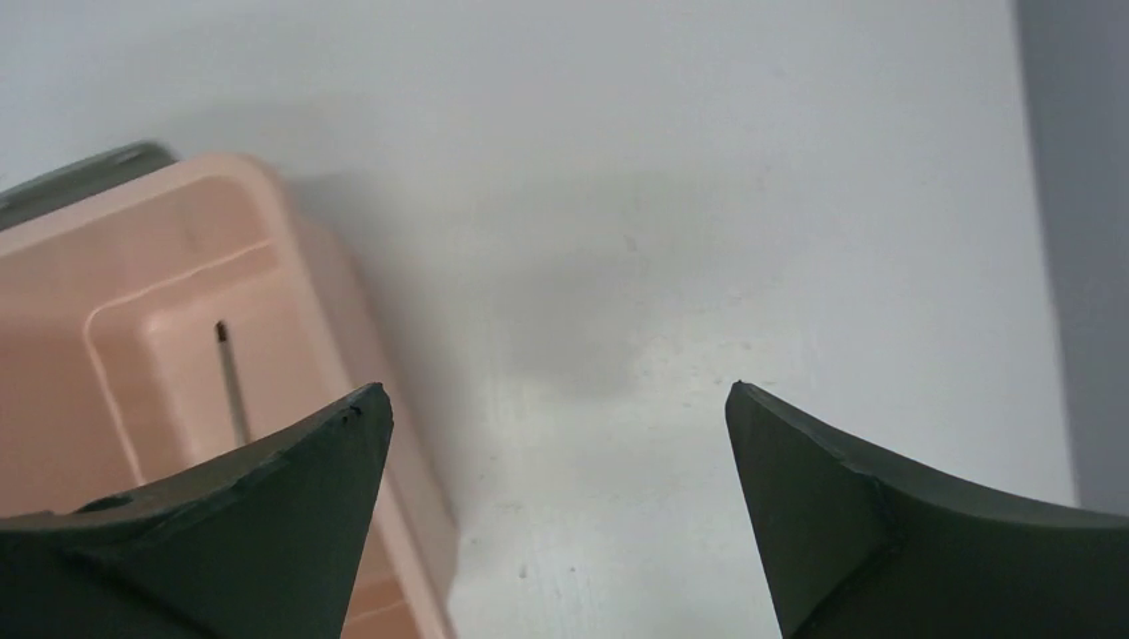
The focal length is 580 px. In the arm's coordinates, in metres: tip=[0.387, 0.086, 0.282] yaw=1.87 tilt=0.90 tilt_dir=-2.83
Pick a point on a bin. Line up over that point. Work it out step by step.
Bin: at (121, 254)
Spot straight below the gripper: (570, 356)
Offset right in the image ≈ -0.259 m
Offset up in the image ≈ 0.064 m
Image right, in the arm's axes = (cos(yaw), sin(yaw)) = (cos(1.87), sin(1.87)) = (-0.295, 0.956)
Image up, in the arm's axes = (-sin(yaw), cos(yaw)) = (-0.956, -0.295)
Move = offset right × image right + offset up × image up = -0.259 × (-0.295, 0.956) + 0.064 × (-0.956, -0.295) = (0.015, -0.266) m
New position = tip + move = (0.387, 0.086) + (0.015, -0.266) = (0.402, -0.180) m
Length of the move = √(0.015² + (-0.266)²) = 0.266 m
Lined up to begin with (within 0.02 m)? 0.266 ≥ 0.02, so no
